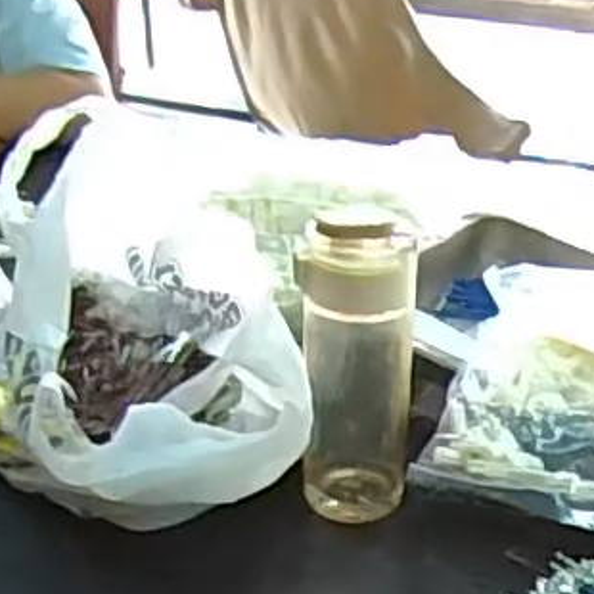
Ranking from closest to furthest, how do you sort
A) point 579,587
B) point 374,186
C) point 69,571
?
point 579,587 → point 69,571 → point 374,186

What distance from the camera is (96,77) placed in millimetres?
1526

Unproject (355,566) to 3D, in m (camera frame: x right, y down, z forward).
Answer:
(0.037, 0.174, 0.687)

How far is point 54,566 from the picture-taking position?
28.35 inches

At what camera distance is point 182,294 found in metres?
0.82

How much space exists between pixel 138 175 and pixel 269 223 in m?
0.11

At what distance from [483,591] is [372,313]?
182 mm

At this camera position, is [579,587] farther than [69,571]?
No

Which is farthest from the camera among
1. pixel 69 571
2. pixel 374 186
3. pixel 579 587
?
pixel 374 186

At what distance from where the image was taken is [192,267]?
765mm

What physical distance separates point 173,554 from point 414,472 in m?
0.18

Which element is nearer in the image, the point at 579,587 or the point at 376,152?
the point at 579,587

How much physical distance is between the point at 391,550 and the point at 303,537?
0.201 ft

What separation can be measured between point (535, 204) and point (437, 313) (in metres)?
0.17

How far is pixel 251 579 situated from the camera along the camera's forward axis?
691 mm

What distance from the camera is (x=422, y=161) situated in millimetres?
1024

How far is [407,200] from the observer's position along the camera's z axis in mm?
972

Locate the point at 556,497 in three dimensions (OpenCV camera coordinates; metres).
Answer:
(0.159, 0.122, 0.642)

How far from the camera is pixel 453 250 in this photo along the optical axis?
3.197ft

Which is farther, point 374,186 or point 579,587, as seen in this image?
point 374,186

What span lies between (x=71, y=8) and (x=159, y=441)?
3.523 ft

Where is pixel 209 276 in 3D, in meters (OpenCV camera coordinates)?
(-0.058, -0.013, 0.760)

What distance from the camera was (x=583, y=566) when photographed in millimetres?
627
